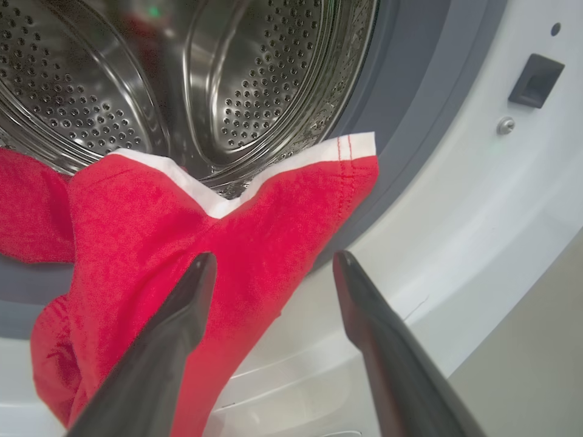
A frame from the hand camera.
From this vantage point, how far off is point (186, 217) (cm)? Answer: Close to 16.9 centimetres.
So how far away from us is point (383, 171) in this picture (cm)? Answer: It's roughly 16.9 centimetres from the lens.
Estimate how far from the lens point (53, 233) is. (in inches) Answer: The depth is 6.8 inches.
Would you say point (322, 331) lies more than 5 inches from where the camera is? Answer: Yes.
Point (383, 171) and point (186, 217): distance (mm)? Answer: It comes to 114 millimetres.
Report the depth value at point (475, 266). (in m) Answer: 0.207 metres from the camera.
